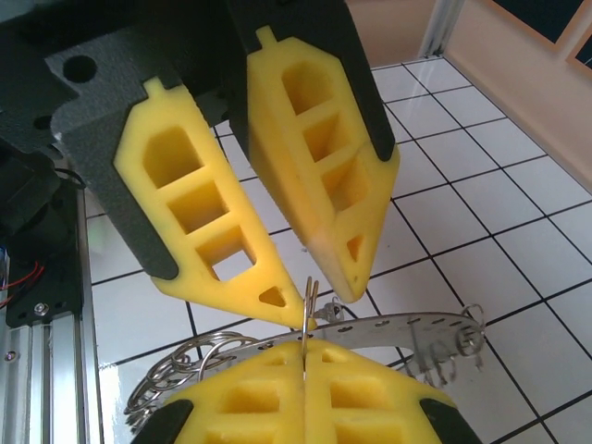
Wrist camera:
the spot at 118,248 depth from viewpoint	44.5 centimeters.
range to the spot at 239,215	8.1 centimeters.
measured depth of the spot at 163,274	7.7 centimeters.
Euclidean distance the spot at 573,117 to the spot at 163,274	72.6 centimeters.
point-to-point distance the spot at 226,140–the spot at 239,215	51.4 centimeters.
farther from viewpoint the spot at 226,140 vs the spot at 147,160	The spot at 226,140.
camera-nearest of the spot at 573,117 and the spot at 21,356	The spot at 21,356.
